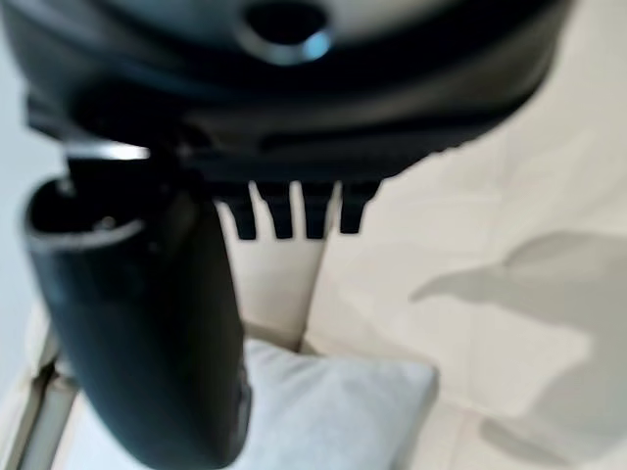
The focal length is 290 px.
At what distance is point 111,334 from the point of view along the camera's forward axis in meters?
0.05

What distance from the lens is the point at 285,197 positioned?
12.0cm

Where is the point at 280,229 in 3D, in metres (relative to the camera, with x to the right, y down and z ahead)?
(-0.016, -0.008, 0.149)

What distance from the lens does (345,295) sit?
465 millimetres

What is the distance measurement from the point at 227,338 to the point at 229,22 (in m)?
0.06

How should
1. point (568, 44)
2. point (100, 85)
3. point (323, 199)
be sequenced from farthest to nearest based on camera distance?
point (568, 44)
point (323, 199)
point (100, 85)

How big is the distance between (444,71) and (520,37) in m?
0.01

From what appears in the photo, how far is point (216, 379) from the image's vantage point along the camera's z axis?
0.06 m

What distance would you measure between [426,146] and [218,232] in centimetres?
4.7

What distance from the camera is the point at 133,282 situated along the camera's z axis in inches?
1.83

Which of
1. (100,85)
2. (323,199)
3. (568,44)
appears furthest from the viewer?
(568,44)

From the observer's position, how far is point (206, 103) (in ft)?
0.15

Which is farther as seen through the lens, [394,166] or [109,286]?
[394,166]

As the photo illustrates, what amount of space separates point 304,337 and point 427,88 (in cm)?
49.1

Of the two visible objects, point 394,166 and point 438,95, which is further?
point 394,166

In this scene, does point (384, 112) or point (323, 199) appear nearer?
point (384, 112)

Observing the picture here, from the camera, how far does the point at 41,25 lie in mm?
40

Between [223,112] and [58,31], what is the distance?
0.02m

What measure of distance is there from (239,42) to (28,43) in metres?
0.03

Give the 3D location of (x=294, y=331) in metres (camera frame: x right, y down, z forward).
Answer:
(-0.030, 0.142, 0.484)

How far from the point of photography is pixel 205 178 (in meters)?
0.06

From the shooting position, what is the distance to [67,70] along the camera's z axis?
0.144ft

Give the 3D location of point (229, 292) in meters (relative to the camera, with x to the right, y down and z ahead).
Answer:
(-0.019, 0.011, 0.069)
